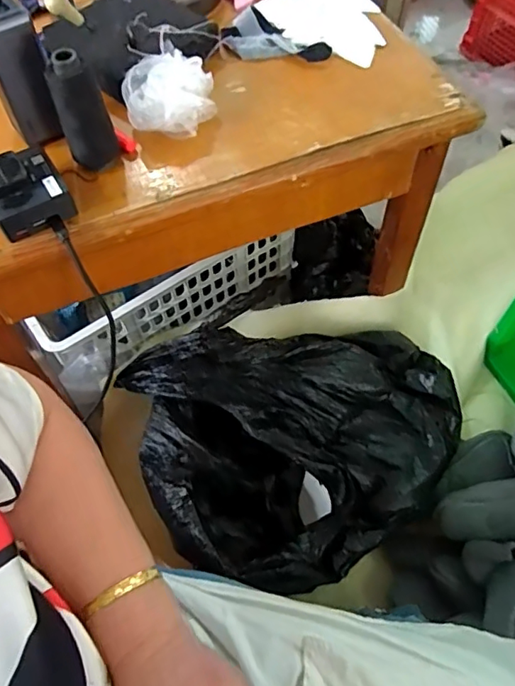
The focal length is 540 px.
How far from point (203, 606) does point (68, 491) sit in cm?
16.6

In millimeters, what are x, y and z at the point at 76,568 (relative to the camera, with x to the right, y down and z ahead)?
(-124, 154, 371)

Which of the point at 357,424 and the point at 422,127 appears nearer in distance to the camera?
the point at 422,127

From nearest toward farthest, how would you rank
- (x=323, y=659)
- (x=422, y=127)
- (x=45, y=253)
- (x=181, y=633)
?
(x=181, y=633) → (x=323, y=659) → (x=45, y=253) → (x=422, y=127)

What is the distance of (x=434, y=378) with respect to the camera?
0.856 meters

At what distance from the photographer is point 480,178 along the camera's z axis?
4.067ft

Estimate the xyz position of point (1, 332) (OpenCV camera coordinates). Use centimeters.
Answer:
(-27.9, -1.3, 58.4)

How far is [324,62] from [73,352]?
539 millimetres

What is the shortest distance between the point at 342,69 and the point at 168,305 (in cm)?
45.8

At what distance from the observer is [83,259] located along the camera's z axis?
0.530 metres

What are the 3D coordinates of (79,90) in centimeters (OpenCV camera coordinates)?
(-15.9, -22.7, 47.5)

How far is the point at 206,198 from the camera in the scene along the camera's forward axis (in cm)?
54.0

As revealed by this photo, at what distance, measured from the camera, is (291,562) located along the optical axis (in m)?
0.601

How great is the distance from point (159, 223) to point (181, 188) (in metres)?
0.041

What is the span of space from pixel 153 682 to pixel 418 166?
599 mm

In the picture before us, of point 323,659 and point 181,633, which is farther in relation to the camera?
point 323,659

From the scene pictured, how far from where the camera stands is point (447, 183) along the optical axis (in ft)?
3.955

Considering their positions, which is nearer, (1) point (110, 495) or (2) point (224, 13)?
(1) point (110, 495)

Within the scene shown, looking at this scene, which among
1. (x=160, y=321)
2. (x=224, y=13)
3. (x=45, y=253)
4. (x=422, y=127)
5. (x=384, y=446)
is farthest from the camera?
(x=160, y=321)

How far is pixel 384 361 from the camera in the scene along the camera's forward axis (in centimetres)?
88.5

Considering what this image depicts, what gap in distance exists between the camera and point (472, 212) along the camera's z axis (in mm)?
1208

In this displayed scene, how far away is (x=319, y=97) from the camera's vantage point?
600mm

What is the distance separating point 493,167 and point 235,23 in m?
0.821
